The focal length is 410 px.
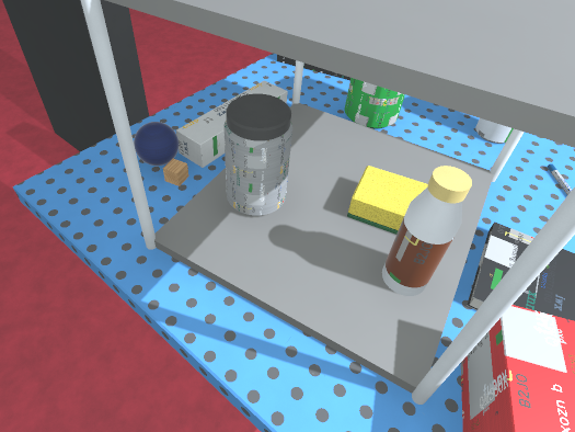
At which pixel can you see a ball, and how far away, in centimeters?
(156, 144), 49.4 centimeters

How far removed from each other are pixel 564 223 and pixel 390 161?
37.2 centimetres

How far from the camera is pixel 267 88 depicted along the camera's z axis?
24.14 inches

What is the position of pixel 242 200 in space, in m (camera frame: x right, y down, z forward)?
(-0.050, -0.018, 0.449)

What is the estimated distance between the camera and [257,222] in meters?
0.465

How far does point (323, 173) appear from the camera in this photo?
53.0 centimetres

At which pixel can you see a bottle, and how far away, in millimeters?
(426, 231), 348 millimeters

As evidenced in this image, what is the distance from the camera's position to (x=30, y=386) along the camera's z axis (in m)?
1.203

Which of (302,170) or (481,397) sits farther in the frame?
(302,170)

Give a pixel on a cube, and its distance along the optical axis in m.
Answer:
[175,172], 0.496 m

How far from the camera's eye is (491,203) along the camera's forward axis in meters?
0.535

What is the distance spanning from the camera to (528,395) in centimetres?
28.7

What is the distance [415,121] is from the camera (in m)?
0.651

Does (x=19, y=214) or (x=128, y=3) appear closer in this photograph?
(x=128, y=3)

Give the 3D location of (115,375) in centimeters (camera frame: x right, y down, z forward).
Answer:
(-52.8, 48.7, 124.8)

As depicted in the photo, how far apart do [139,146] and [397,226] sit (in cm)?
32.1

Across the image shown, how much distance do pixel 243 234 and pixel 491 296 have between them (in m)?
0.265

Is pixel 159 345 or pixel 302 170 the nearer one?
pixel 302 170

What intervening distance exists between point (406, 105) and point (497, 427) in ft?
1.667

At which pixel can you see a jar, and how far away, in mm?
[257, 152], 397 mm

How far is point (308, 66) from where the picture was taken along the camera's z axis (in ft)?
2.417
